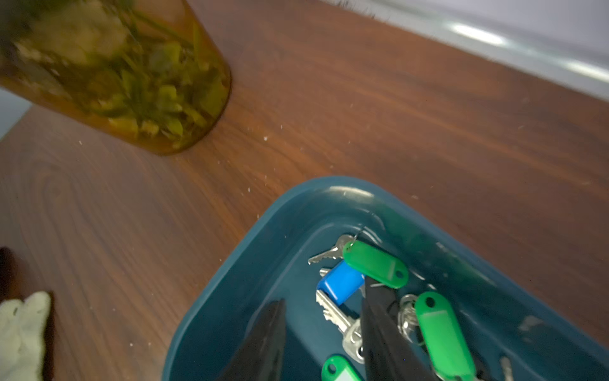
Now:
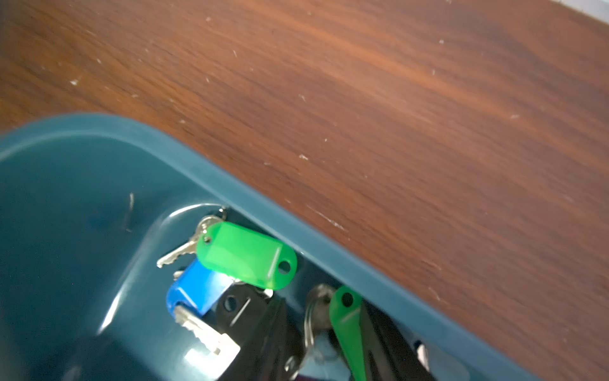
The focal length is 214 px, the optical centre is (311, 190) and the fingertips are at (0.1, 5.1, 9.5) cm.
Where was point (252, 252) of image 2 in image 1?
[377, 262]
